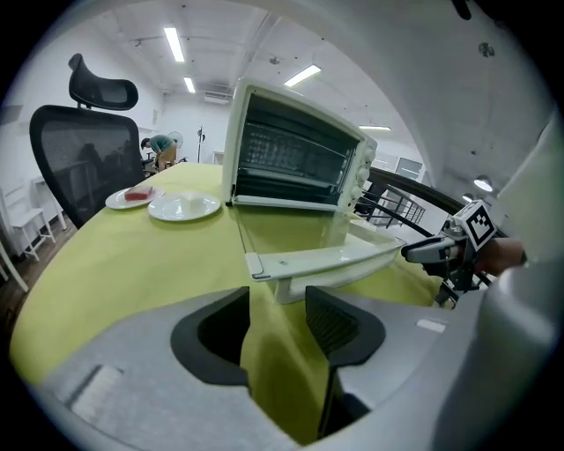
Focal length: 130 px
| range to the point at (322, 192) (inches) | 16.4 |
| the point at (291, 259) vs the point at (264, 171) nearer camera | point at (291, 259) |
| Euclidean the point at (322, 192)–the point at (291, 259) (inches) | 13.5 |
